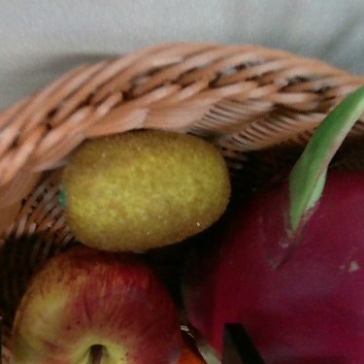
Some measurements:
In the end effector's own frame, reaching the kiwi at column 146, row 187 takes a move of 14 mm right, 70 mm up and 30 mm back.
